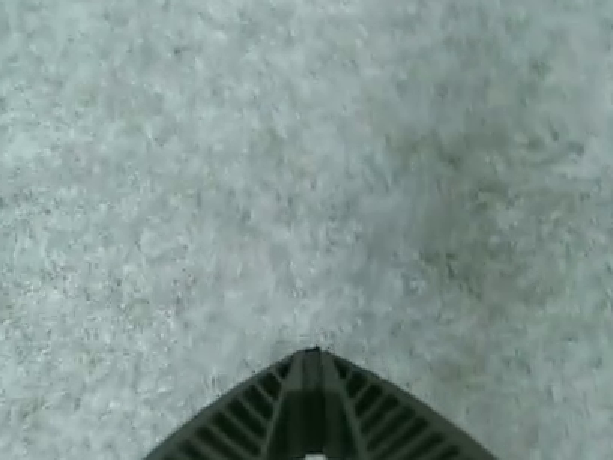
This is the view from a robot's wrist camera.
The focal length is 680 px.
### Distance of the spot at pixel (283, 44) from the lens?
0.276 m.

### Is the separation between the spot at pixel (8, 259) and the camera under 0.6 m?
Yes.

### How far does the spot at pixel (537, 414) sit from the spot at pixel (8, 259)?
0.206 m.

